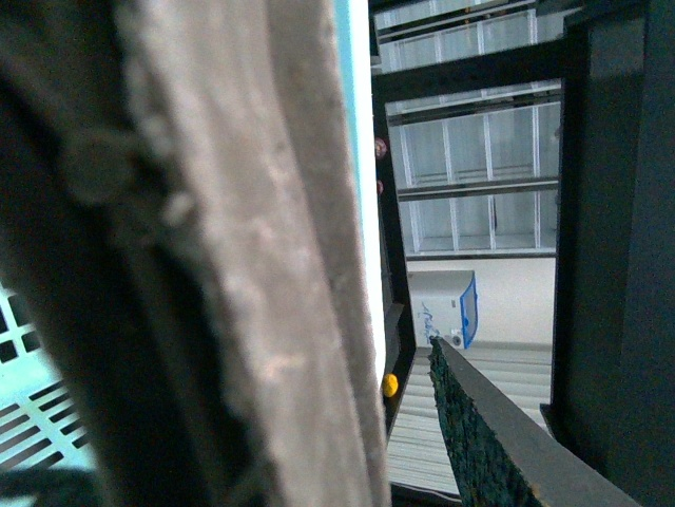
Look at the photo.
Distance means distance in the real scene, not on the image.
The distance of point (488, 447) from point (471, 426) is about 0.3 in.
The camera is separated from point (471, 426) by 3.1 in.
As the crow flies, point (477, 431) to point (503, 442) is 0.3 in.
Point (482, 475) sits 2.9 in from the camera.
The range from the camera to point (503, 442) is 2.7 in.
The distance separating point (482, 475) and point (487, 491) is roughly 0.1 in.
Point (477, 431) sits 3.0 in from the camera.
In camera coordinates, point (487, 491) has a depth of 2.9 in.
